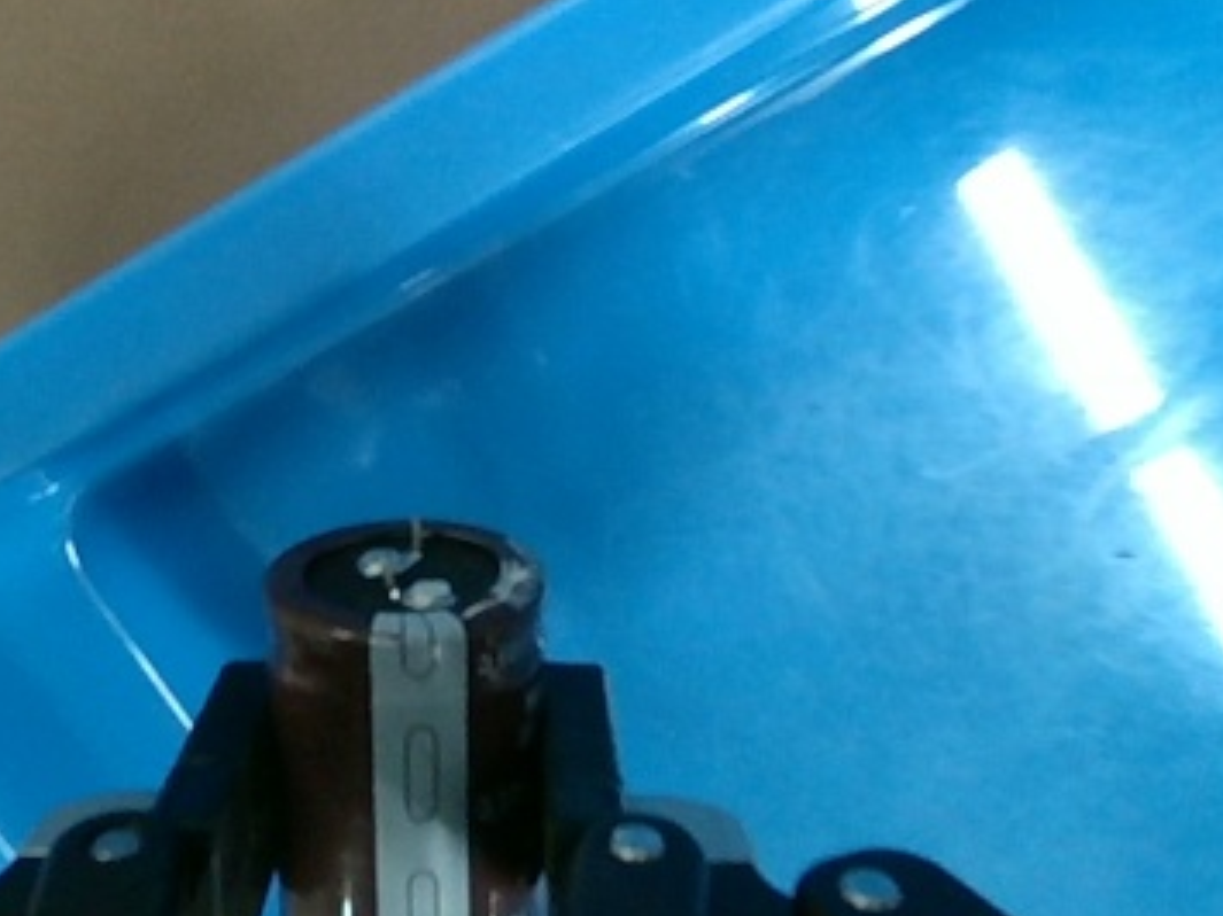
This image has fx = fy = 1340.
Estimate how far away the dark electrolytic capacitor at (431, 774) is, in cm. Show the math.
Real span ≈ 2.5 cm
Edge pixels: (287, 774), (535, 774)
Apparent span = 535 - 287 = 248 px
Depth = focal length * real span / apparent span = 1340 * 2.5 / 248 = 13.5 cm
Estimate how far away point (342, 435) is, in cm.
17.3
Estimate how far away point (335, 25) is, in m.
0.162
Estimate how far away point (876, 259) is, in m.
0.162
